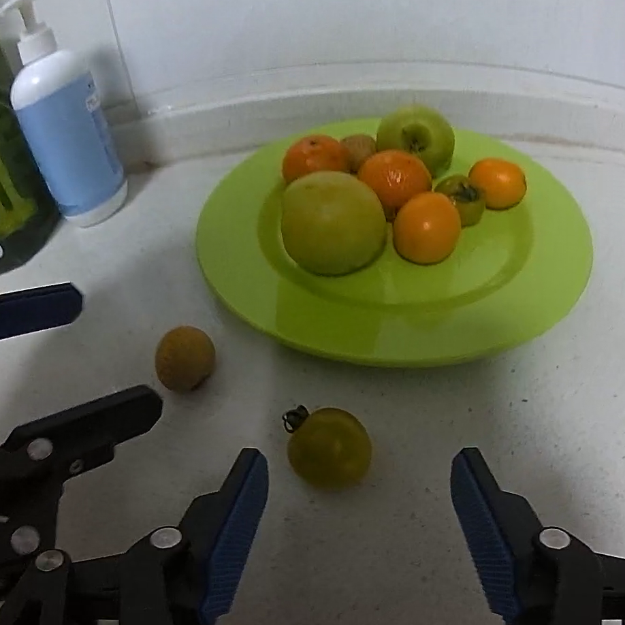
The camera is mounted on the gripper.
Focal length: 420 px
Prompt: Reading the picture like a line of English text, which of the smooth orange near [427, 227] or the pale green fruit near [332, 218] would you reach first? Answer in JSON.
Response: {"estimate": "the pale green fruit"}

Prompt: Splitting the picture with one vertical line so the smooth orange near [427, 227] and the pale green fruit near [332, 218] land on different sides, which side gets the pale green fruit near [332, 218]: right or left? Answer in JSON.
Response: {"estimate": "left"}

